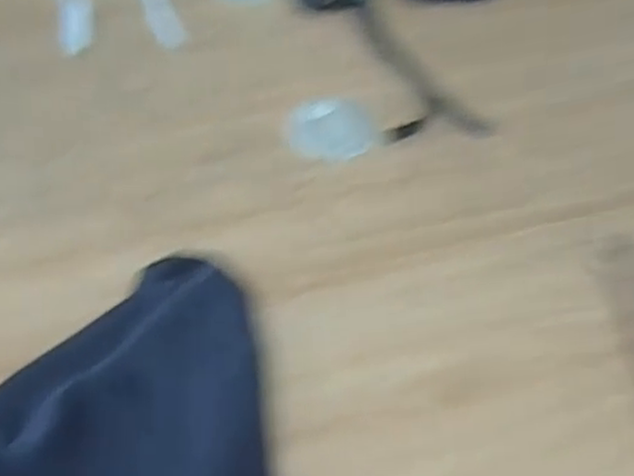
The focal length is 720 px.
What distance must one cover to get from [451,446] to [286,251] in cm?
16.2

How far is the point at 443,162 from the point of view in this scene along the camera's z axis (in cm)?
56.9

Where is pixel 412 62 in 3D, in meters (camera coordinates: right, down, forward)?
(0.077, -0.146, 0.645)

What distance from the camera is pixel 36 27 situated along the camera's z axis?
0.61 meters

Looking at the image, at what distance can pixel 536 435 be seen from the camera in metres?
0.45

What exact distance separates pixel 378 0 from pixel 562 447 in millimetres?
424

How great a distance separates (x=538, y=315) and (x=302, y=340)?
0.545 feet

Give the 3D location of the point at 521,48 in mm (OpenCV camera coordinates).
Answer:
(173, -162, 679)

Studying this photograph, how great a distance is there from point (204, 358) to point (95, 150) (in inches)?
7.78

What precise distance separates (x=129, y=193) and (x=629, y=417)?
0.36m

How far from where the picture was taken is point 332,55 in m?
0.62

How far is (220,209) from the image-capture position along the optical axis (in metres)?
0.50

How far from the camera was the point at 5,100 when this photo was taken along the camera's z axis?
21.60 inches

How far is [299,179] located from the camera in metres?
0.53

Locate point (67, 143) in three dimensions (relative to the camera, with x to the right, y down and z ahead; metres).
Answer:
(-0.188, -0.070, 0.528)

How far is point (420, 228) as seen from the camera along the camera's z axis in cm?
52.7

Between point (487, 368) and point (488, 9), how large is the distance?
371 mm

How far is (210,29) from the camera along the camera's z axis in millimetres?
629
